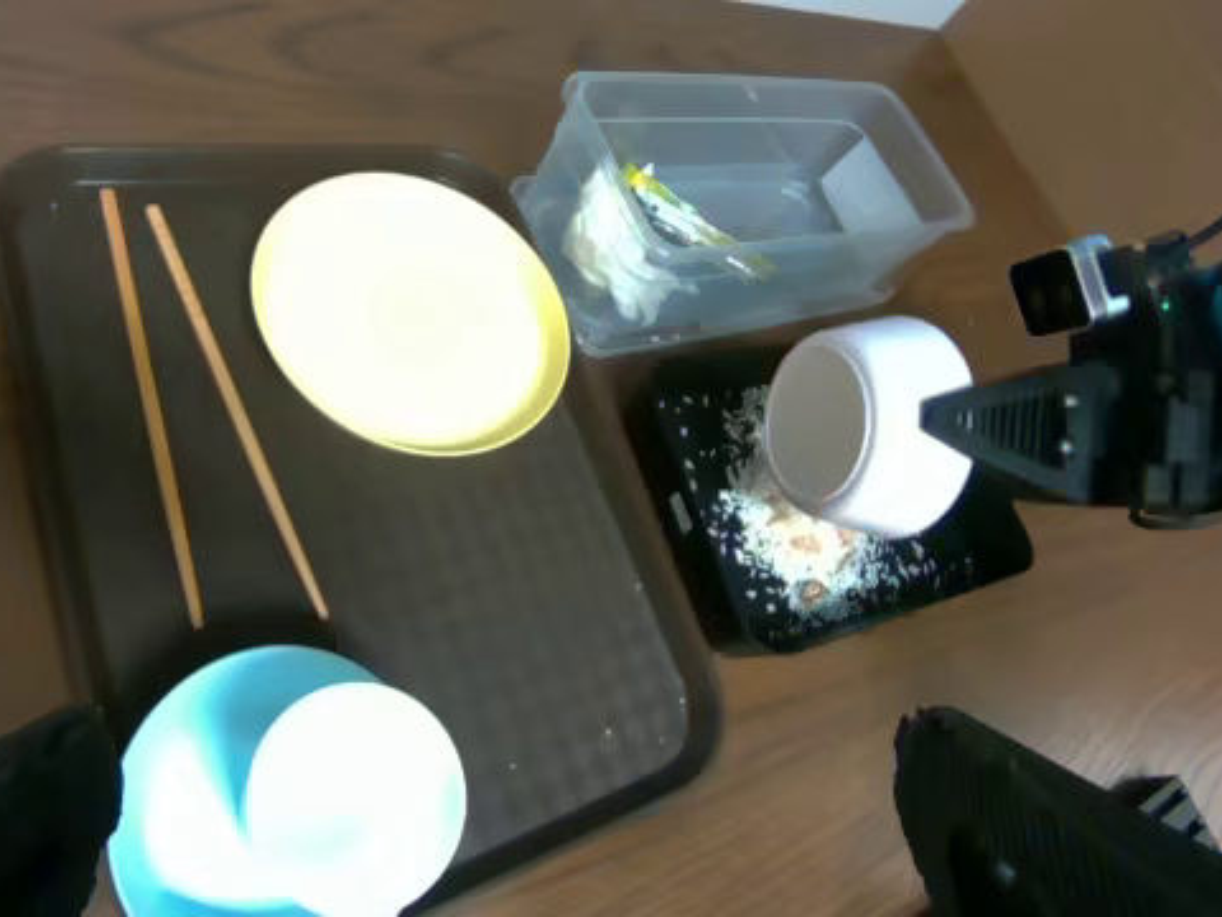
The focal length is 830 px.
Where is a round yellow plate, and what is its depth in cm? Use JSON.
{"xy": [408, 306], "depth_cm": 47.9}
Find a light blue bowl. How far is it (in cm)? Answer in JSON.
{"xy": [176, 849], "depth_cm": 32.6}
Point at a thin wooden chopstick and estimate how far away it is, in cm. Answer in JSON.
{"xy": [154, 212], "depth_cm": 44.1}
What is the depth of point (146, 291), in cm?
42.1
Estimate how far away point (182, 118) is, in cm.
48.0
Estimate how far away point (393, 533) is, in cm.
42.1
